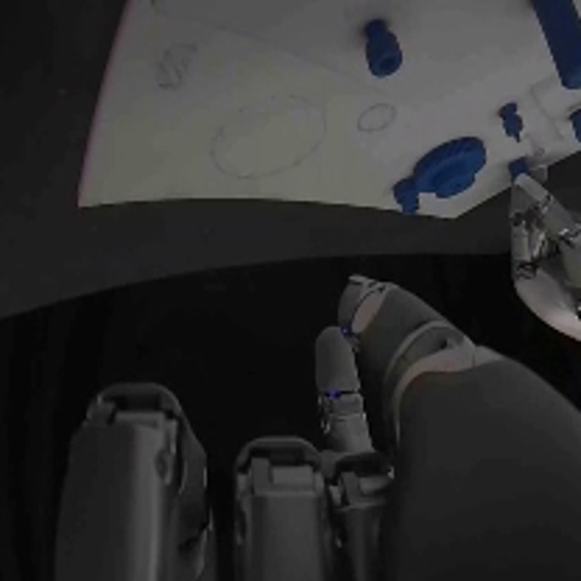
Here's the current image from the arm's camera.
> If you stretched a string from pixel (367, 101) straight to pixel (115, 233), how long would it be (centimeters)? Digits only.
16.1
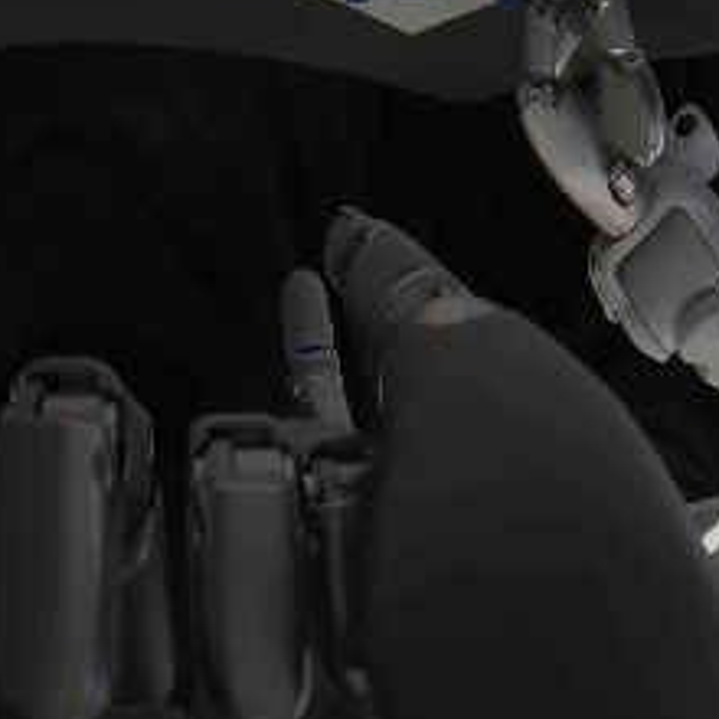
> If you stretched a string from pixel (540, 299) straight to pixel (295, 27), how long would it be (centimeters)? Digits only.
87.9
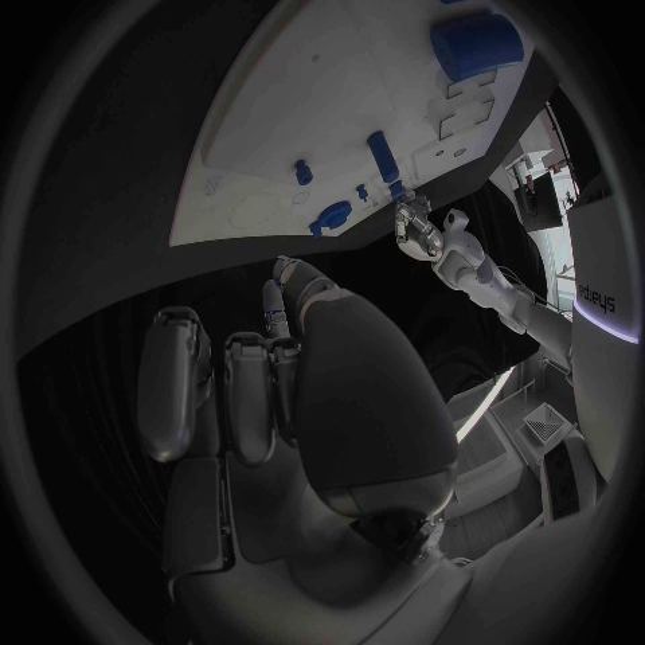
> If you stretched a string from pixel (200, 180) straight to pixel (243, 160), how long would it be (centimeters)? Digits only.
4.3
